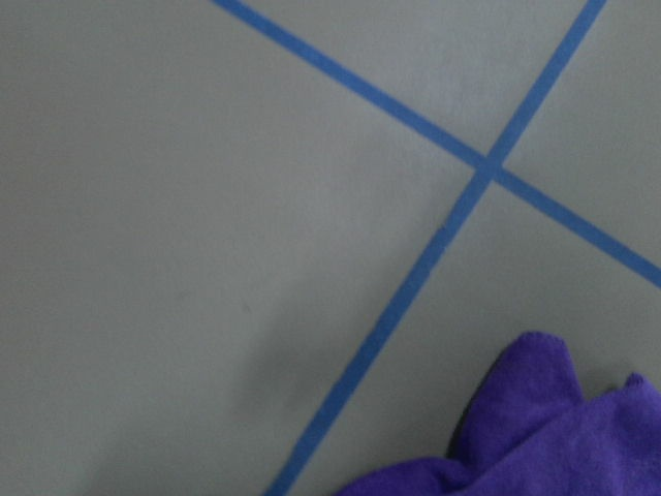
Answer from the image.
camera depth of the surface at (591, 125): 0.273m
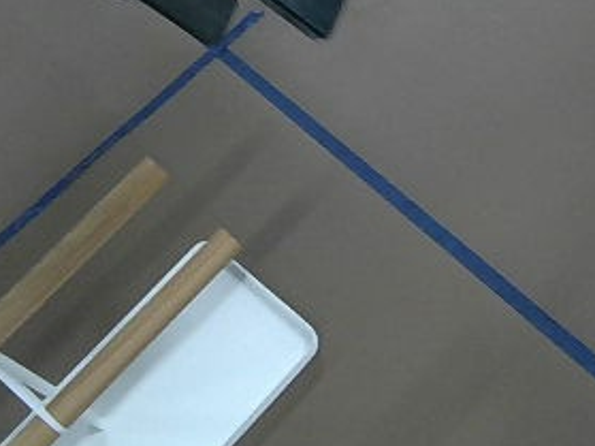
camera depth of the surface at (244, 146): 0.649m
